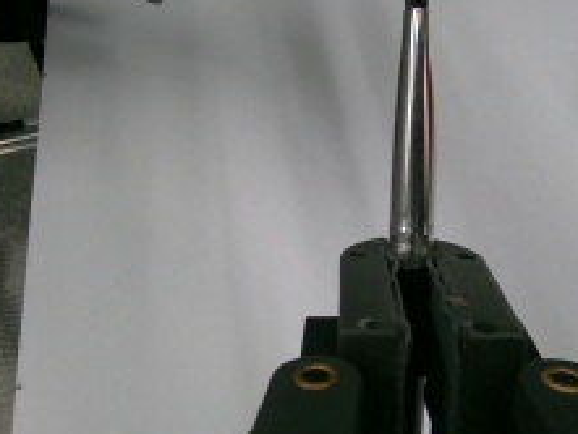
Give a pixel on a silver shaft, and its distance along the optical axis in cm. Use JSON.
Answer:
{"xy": [411, 124], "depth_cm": 10.9}

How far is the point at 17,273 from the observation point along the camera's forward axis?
0.404 metres

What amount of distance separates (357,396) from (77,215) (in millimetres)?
264

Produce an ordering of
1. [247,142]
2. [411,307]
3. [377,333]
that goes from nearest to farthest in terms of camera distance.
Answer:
[377,333]
[411,307]
[247,142]

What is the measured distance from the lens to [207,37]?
1.197 ft

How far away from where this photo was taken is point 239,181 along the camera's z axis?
294 mm

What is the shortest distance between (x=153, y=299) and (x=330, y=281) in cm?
8.2

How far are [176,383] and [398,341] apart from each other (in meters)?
0.183

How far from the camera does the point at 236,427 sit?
0.732ft

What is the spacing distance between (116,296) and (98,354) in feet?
0.091

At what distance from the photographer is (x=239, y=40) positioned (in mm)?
357

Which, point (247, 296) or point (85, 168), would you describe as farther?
point (85, 168)

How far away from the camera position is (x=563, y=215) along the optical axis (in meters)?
0.245

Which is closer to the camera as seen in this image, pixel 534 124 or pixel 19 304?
pixel 534 124

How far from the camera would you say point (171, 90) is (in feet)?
1.125

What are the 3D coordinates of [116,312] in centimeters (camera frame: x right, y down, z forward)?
(-7.7, 4.4, 26.5)

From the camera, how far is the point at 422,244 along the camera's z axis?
0.107 m

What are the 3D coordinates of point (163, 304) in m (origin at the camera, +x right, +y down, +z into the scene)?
(-0.056, 0.040, 0.262)
